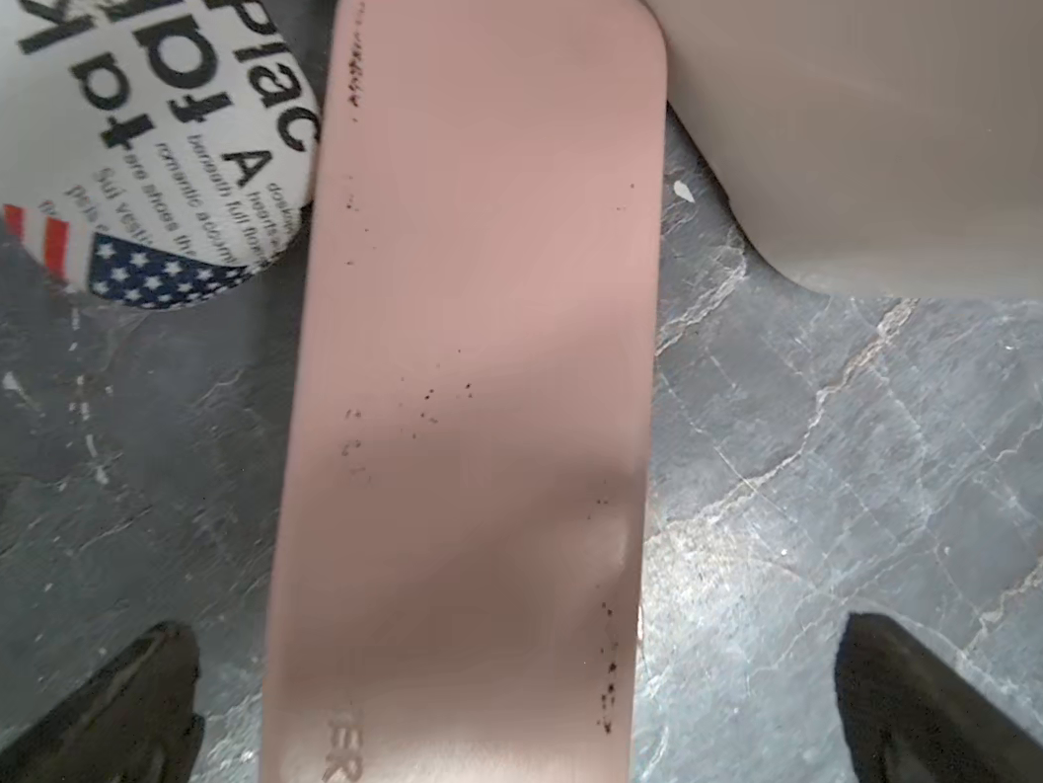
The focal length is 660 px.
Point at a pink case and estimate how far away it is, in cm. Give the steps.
Position in the image: (467, 455)
Opposite edges: (294, 408), (649, 430)
Apparent size = √((649 - 294)² + (430 - 408)²) = 356 px
Real size ≈ 6.7 cm
Depth = focal length × real size / apparent size = 660 × 6.7 / 356 = 12.4 cm
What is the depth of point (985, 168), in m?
0.09
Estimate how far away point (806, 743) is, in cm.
15.8
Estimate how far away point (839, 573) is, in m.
0.16
